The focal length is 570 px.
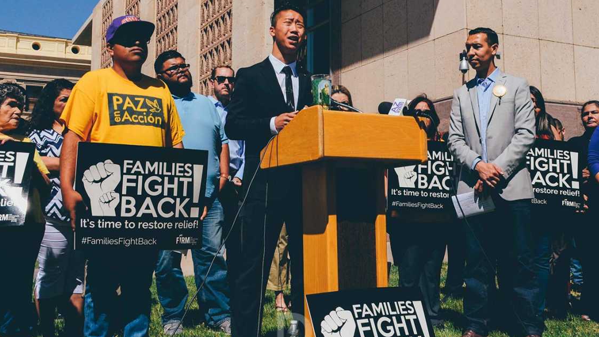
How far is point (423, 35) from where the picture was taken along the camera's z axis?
1006cm

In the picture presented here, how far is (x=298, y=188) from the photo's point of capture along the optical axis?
3262 mm

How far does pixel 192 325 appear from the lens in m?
5.09

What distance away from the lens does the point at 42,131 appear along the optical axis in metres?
4.41

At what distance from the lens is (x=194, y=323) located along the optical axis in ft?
17.0

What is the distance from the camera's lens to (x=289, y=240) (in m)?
3.38

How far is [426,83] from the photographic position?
9.99 m

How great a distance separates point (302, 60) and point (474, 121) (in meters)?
8.90

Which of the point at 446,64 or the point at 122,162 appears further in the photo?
the point at 446,64

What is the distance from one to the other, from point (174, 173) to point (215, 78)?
115 inches

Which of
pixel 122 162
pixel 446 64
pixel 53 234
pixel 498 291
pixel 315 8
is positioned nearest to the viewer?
pixel 122 162

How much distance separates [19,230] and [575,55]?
929 centimetres

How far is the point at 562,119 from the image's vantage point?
9433 millimetres

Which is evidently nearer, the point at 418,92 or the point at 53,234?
the point at 53,234

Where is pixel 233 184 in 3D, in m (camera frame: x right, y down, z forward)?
(-0.63, 0.15, 5.39)

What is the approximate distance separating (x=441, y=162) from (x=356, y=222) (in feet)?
8.62

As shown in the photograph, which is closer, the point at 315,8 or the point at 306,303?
the point at 306,303

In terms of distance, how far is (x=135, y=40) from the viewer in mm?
3384

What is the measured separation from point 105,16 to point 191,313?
78.1 feet

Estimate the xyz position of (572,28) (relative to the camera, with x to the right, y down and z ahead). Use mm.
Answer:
(4764, -2434, 9927)

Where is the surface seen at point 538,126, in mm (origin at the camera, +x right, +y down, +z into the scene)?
(2312, -402, 5507)

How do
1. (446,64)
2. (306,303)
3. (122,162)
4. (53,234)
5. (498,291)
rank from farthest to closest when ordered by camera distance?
(446,64)
(498,291)
(53,234)
(122,162)
(306,303)

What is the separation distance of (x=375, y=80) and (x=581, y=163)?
6.13 m
